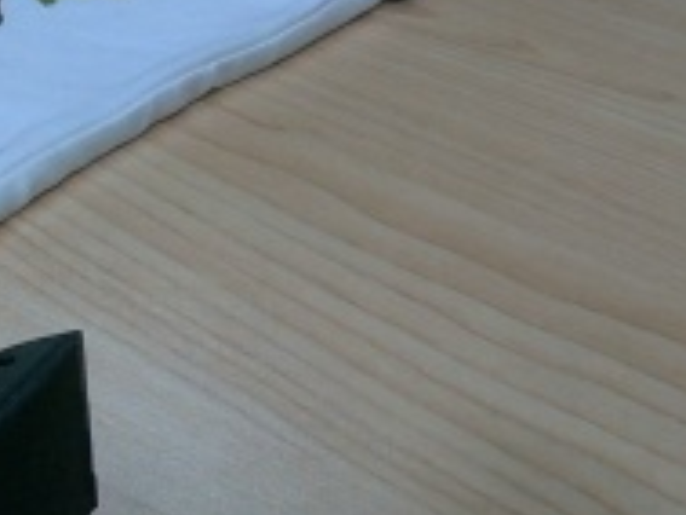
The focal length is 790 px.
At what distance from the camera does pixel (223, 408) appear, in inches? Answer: 5.7 inches.
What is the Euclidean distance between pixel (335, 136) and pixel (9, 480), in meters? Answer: 0.157 meters.
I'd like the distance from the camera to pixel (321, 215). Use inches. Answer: 7.5 inches.
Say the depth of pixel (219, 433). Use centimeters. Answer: 14.0 centimeters.
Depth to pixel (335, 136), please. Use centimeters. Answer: 21.7 centimeters.
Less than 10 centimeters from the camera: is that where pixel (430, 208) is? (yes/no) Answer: No.
